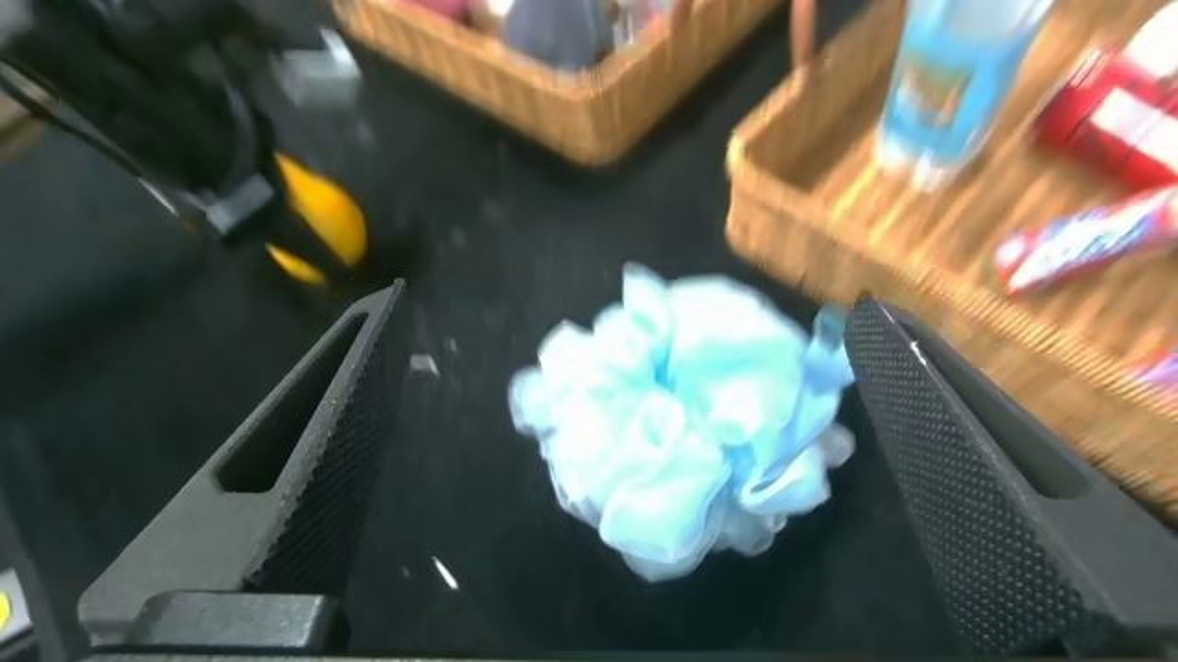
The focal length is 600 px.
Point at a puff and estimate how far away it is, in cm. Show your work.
Position in the image: (691, 433)
Edge pixels: (572, 516), (793, 324)
Apparent size = sqrt((793 - 572)**2 + (516 - 324)**2) = 293 px
Actual size ~ 13.2 cm
Distance from the camera = focal length * actual size / apparent size = 600 * 13.2 / 293 = 27.0 cm
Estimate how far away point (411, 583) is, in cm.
33.0
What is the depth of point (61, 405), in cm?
44.8
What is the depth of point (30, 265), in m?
0.535
